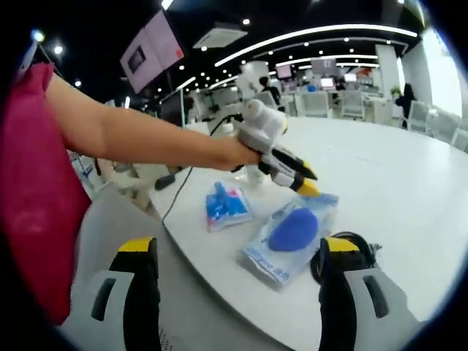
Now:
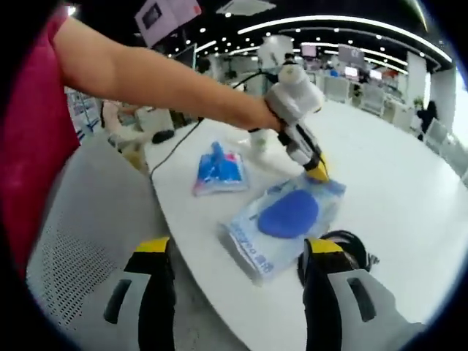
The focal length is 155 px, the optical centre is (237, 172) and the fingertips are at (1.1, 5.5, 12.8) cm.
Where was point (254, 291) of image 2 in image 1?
[275, 297]
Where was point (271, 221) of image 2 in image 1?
[280, 239]
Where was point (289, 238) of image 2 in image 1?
[297, 250]
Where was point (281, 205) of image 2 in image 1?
[285, 225]
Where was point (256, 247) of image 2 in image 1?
[271, 263]
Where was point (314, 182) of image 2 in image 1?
[310, 199]
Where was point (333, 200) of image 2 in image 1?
[329, 210]
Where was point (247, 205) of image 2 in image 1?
[257, 231]
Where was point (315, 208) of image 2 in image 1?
[314, 220]
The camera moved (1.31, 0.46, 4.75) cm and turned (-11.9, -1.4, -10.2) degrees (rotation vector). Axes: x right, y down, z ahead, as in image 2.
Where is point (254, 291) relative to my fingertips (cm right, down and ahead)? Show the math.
Same point in image 1: (275, 297)
Lens distortion: too large to triangulate
Depth by eye ≈ 15.3 cm
Right of the camera ≈ 2.1 cm
Down from the camera ≈ 15.0 cm
From the fingertips = (right, down, depth) − fingertips = (2.1, 15.0, 15.3) − (1.1, 5.5, 12.8) = (1.0, 9.5, 2.5) cm
Is that point where the fingertips would close? no
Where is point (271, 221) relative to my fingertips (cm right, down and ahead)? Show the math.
Same point in image 1: (280, 239)
Lens distortion: too large to triangulate
Depth by eye ≈ 22.6 cm
Right of the camera ≈ 5.3 cm
Down from the camera ≈ 7.4 cm
From the fingertips = (right, down, depth) − fingertips = (5.3, 7.4, 22.6) − (1.1, 5.5, 12.8) = (4.2, 1.9, 9.8) cm
Is that point where the fingertips would close? no
